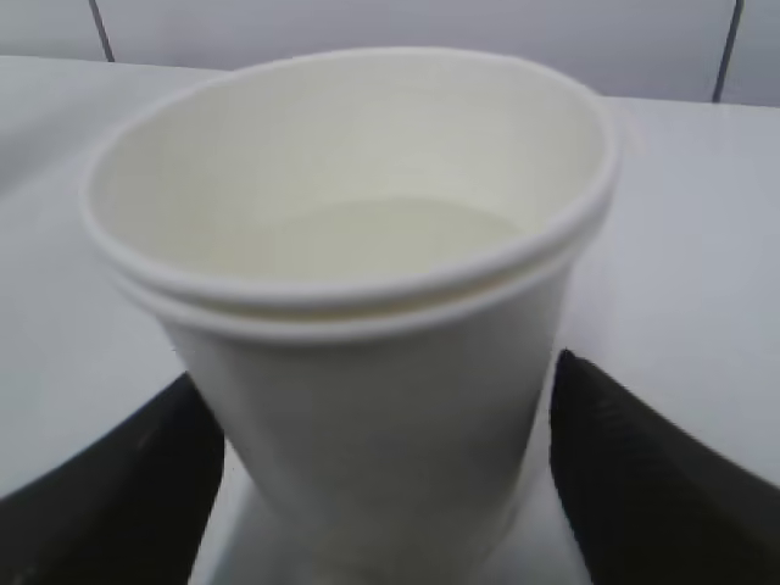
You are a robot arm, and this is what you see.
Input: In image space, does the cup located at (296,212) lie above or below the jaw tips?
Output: above
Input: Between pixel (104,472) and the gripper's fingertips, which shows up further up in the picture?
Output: the gripper's fingertips
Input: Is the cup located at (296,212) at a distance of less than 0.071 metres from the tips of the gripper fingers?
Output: yes
